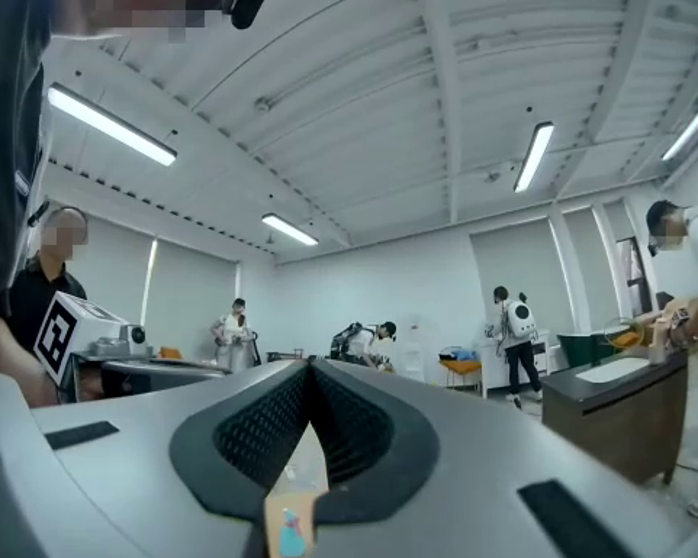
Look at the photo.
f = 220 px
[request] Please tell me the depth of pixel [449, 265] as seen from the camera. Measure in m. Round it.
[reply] about 3.6 m
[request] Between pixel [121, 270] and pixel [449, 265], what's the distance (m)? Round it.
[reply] about 5.0 m
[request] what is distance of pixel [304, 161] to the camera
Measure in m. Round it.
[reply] about 2.0 m
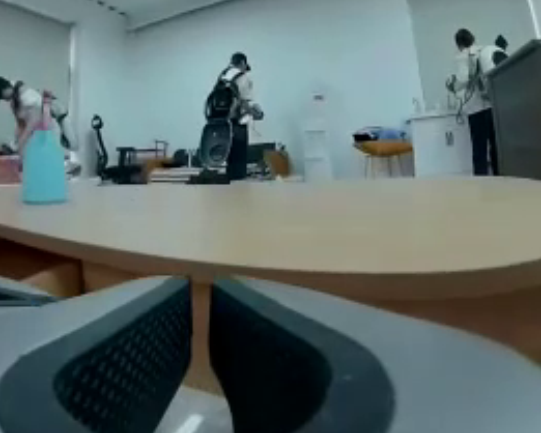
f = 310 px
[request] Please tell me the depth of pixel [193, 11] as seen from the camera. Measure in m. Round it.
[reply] about 3.6 m
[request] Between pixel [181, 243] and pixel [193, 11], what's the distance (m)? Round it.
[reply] about 4.5 m
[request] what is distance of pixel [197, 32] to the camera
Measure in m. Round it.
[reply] about 3.7 m
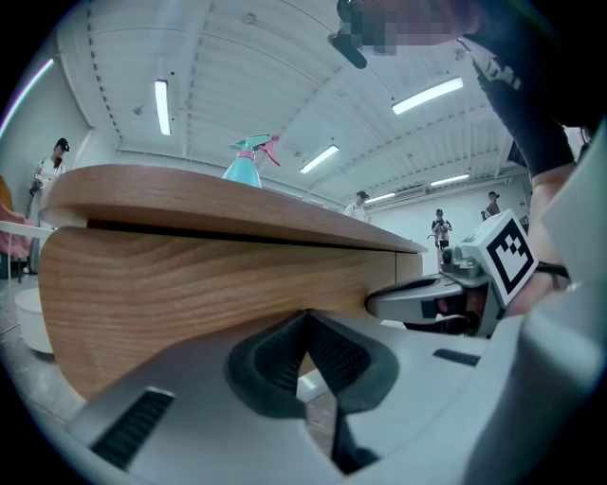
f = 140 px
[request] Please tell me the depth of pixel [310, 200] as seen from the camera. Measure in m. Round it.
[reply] about 4.8 m
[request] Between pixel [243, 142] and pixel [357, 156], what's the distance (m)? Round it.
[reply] about 3.7 m
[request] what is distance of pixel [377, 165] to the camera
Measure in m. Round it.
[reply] about 3.3 m
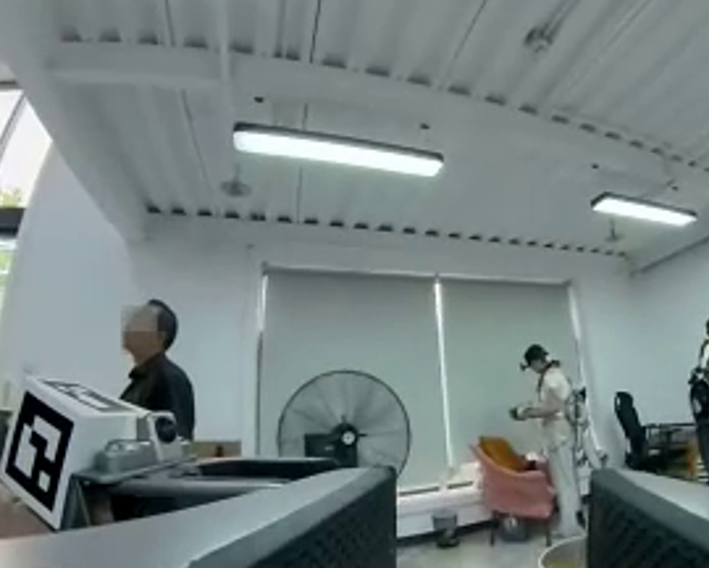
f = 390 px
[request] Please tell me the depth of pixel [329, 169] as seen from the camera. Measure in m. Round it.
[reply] about 3.0 m
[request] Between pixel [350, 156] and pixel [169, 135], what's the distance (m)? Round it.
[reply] about 1.3 m
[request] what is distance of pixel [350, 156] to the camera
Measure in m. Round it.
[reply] about 2.2 m
